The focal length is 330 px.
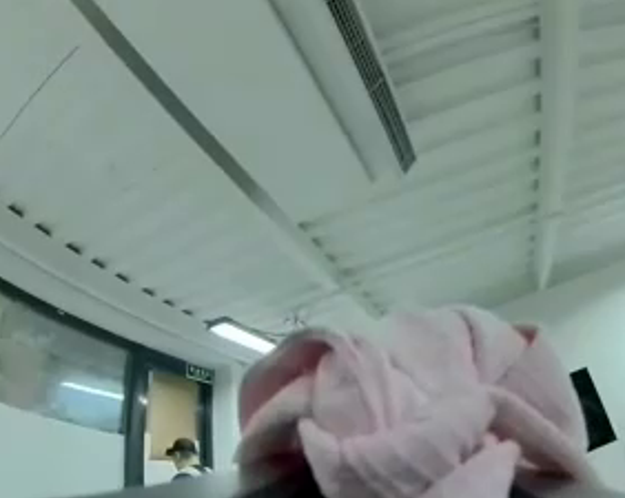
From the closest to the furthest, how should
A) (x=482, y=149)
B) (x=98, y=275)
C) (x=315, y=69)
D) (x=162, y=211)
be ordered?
(x=315, y=69) < (x=482, y=149) < (x=162, y=211) < (x=98, y=275)

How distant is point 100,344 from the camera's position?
289.8cm

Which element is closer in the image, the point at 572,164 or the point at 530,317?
the point at 572,164

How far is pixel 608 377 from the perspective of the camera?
7.404 ft

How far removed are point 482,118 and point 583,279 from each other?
2.51 meters

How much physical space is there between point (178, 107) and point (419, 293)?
2.73m

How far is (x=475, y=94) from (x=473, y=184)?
0.71 meters

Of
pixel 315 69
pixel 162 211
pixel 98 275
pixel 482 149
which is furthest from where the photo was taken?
pixel 98 275

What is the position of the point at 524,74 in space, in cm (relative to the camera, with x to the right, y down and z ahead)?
(109.7, -99.6, 147.9)

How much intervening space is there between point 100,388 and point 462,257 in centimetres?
345.2

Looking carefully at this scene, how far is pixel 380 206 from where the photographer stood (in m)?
2.30

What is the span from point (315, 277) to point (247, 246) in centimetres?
56.9

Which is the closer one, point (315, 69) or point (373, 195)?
point (315, 69)

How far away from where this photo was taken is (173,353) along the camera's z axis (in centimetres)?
342.1

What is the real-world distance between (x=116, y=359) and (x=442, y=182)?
126.01 inches

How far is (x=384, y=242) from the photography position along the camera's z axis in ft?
8.60

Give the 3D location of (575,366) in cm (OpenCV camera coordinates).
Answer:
(253.0, 116.5, 249.9)

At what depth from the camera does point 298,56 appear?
3.943 feet

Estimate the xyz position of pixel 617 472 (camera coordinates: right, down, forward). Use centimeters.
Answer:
(257.3, 201.5, 177.8)

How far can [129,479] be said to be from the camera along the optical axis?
2.46m

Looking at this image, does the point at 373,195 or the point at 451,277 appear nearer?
the point at 373,195

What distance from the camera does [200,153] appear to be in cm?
168.6

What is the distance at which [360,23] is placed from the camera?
1.11m
